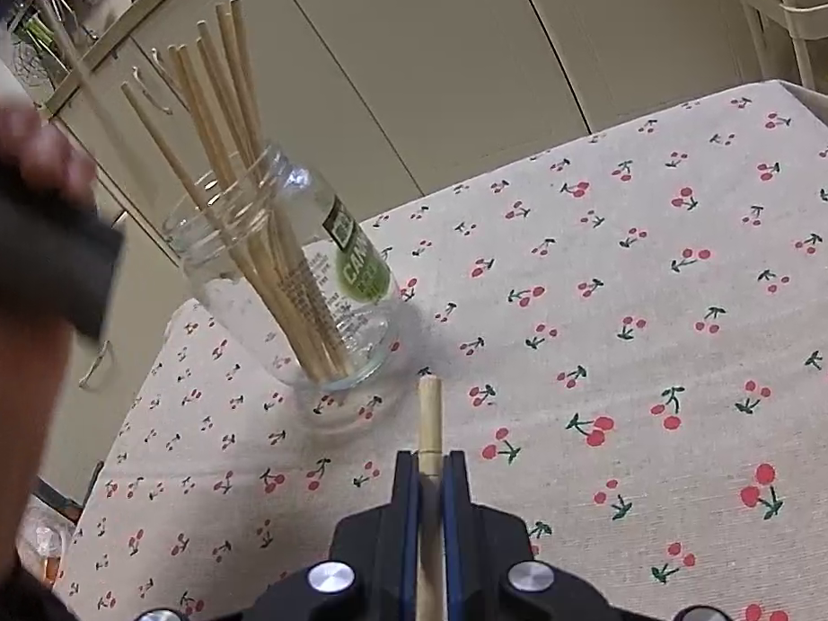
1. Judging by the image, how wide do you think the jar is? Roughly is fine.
approx. 3 in
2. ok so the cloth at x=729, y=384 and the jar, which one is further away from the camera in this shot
the jar
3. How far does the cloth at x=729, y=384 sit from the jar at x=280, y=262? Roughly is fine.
approx. 7 in
